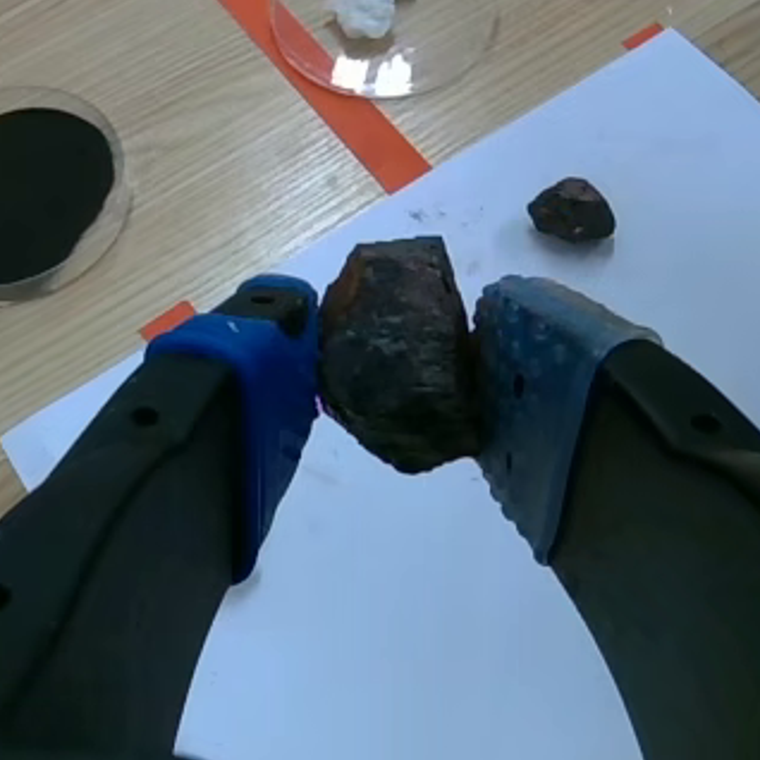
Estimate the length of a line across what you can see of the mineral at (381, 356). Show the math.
Actual size ≈ 2.3 cm
Edges: (317, 361), (473, 351)
Apparent size = sqrt((473 - 317)^2 + (361 - 351)^2) = 156 px
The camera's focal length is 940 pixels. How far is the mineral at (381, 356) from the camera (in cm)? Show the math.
Depth = focal length * actual size / apparent size = 940 * 2.3 / 156 = 13.9 cm
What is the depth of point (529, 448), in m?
0.124
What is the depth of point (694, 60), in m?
0.366
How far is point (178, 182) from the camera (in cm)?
35.2
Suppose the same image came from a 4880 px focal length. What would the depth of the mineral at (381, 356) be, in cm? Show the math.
Depth = focal length * actual size / apparent size = 4880 * 2.3 / 156 = 71.9 cm
